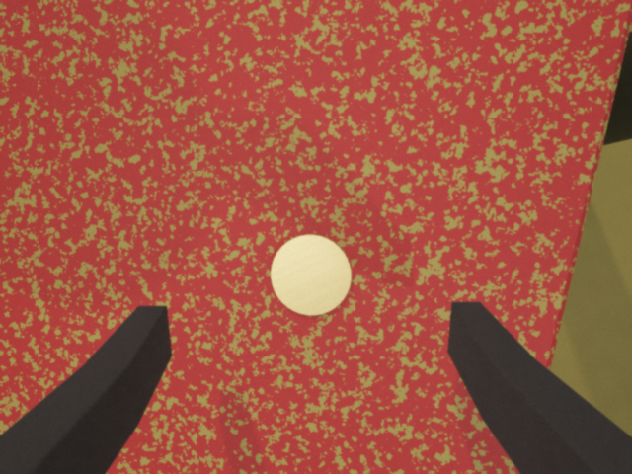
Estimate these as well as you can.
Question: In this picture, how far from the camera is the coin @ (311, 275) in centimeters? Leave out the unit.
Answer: 14.3

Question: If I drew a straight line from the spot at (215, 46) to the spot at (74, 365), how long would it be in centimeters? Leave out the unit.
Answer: 10.7

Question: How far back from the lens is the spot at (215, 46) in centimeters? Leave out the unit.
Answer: 14.4

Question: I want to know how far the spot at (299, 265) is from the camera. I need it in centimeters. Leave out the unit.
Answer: 14.4

